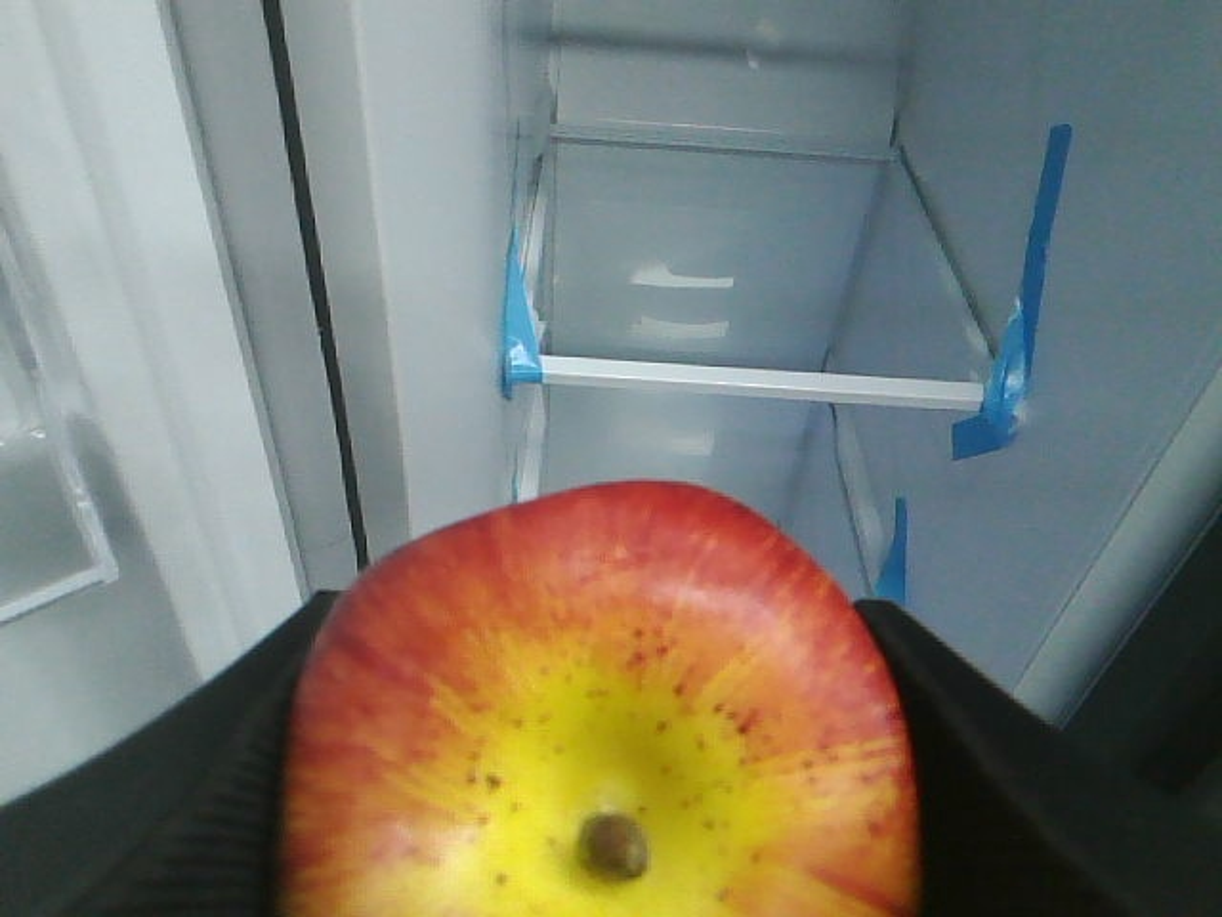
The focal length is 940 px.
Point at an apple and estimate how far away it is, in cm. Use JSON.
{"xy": [596, 702], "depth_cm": 8.6}
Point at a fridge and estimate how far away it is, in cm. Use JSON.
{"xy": [371, 272], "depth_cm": 31.6}
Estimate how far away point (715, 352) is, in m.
0.947
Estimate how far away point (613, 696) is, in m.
0.086
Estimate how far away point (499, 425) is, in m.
0.579
